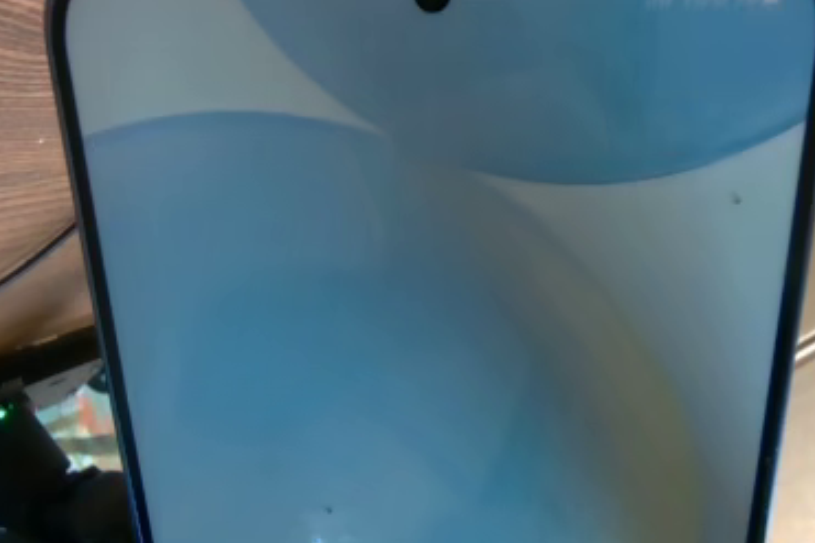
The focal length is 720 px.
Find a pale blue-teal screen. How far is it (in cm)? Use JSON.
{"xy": [442, 381], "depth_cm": 7.8}
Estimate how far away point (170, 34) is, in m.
0.067
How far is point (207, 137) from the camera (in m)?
0.070
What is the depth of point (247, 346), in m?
0.077
